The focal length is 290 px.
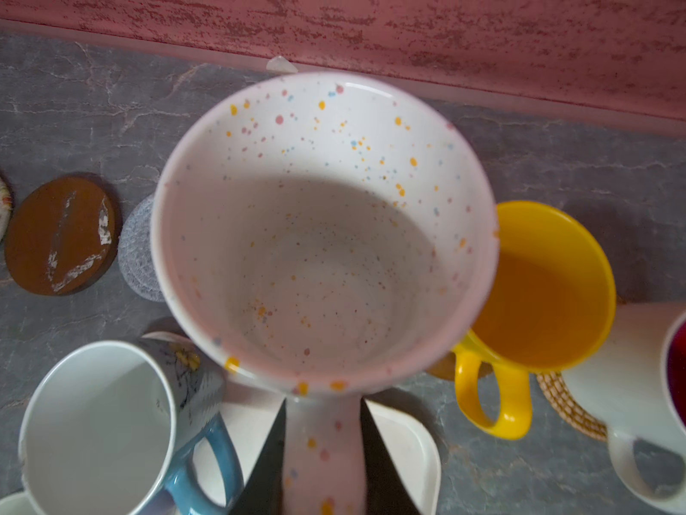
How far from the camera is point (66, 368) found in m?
0.14

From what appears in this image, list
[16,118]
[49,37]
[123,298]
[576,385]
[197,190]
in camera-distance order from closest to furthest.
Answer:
[197,190] < [576,385] < [123,298] < [16,118] < [49,37]

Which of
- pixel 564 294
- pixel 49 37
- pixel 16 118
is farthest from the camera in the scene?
pixel 49 37

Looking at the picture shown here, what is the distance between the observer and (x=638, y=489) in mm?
198

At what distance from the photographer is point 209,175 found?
87 millimetres

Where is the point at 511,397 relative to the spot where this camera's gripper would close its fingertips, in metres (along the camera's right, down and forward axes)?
(0.094, 0.018, 0.063)

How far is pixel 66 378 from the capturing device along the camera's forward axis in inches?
5.76

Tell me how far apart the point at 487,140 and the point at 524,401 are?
22.6 cm

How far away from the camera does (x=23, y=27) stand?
31.8 cm

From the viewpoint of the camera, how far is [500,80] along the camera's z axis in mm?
309

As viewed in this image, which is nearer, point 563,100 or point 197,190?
point 197,190

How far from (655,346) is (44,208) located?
1.569 ft

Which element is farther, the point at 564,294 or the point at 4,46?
the point at 4,46

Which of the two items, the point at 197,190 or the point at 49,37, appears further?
the point at 49,37

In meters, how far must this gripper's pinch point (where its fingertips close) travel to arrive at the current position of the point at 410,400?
0.17

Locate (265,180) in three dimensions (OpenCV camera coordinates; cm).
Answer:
(-3.0, -2.7, 10.7)

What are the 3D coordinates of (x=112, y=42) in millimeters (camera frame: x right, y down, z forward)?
(-278, -241, 319)

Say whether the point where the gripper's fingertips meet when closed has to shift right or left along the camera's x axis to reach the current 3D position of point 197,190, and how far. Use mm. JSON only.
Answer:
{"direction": "left", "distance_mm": 36}

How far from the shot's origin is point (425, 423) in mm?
243

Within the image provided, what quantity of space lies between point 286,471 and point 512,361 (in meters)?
0.13

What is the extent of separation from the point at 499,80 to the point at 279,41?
0.767 feet

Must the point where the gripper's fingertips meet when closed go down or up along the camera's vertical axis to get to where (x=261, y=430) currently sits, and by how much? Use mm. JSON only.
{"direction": "down", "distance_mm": 84}

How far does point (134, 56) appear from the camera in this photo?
30.6cm

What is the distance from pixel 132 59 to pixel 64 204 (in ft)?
0.56

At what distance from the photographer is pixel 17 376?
9.32 inches

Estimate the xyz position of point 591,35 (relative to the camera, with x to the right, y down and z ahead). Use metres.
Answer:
(0.203, -0.171, 0.254)

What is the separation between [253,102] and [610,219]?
1.080ft
